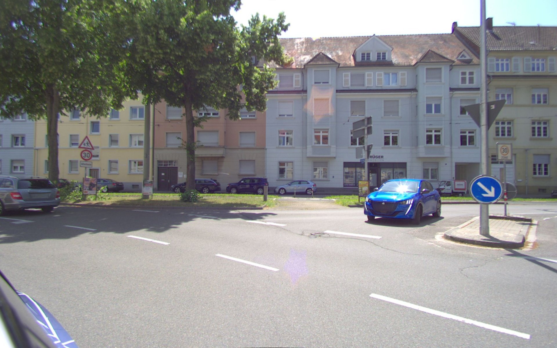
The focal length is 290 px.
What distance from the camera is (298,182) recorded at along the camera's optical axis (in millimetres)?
27560

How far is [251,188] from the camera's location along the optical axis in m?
27.6

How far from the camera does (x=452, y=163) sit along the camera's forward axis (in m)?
30.4

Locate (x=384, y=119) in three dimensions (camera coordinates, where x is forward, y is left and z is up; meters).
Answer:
(31.11, -11.82, 5.58)

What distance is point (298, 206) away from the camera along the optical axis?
1355 cm

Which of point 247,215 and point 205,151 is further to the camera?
point 205,151

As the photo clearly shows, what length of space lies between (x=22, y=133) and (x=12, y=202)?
1269 inches

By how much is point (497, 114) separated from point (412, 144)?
9.22m

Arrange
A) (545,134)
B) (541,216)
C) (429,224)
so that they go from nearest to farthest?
(429,224) < (541,216) < (545,134)

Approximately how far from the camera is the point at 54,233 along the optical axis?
723 centimetres

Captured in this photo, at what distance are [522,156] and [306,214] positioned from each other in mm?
31208

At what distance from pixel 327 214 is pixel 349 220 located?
153 cm

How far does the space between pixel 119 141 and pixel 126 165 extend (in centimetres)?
282

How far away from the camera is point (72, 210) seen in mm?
11952

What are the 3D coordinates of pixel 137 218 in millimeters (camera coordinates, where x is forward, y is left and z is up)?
(9691, 4565, -1491)

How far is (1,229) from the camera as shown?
783cm

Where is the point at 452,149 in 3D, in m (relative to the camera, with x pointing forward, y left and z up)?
(30.55, -18.79, 2.41)

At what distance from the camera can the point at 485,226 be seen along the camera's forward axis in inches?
326

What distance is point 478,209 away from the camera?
42.5ft

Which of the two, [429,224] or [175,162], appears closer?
[429,224]

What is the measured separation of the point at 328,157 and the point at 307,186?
231 inches

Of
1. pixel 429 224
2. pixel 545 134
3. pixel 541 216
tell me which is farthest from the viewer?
pixel 545 134
